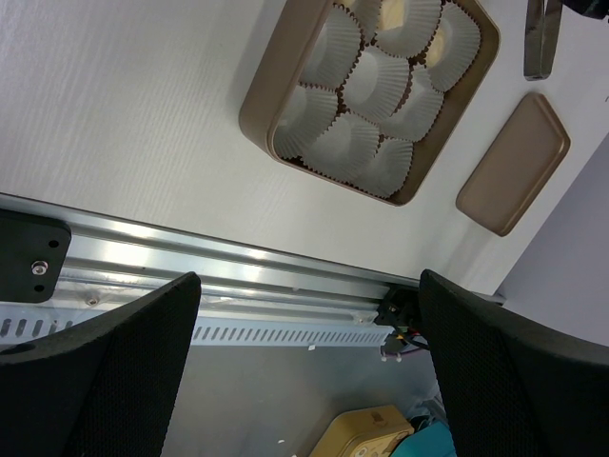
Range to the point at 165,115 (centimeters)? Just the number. 27.1
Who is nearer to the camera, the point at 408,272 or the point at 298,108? point at 298,108
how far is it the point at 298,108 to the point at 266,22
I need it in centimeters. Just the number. 6.9
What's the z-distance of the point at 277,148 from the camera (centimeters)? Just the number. 30.7
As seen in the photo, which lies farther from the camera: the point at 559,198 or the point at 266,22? point at 559,198
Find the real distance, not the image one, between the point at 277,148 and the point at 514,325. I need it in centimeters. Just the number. 25.0
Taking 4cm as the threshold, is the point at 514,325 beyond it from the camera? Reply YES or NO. YES
